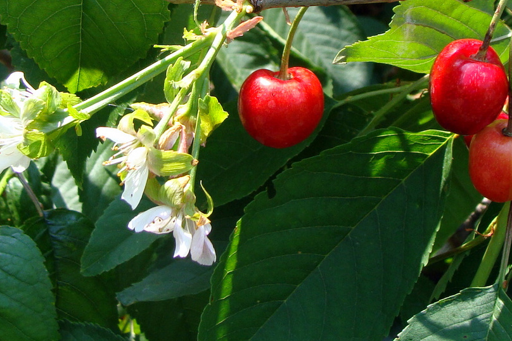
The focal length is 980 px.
Q: How wide does the hand have to open to take the red cherry located at (467, 87), in centimeters?
A: Just about 1.9 cm.
Q: Measure the white petal located at (135, 184) for me, longest side. Give it in centimeters.
A: Around 1.1 cm long.
Q: Estimate the camera's range to the large glossy leaf located at (319, 269). Give it in centimeters.
A: Approximately 25.6 cm.
Q: If you stretched a string from the red cherry located at (467, 87) straight to the white petal located at (135, 184), how long would it be, in centimeters?
A: Roughly 8.3 cm in a straight line.
Q: What's the range from the camera to the white petal located at (135, 184), in centimeters?
A: The depth is 20.3 cm.
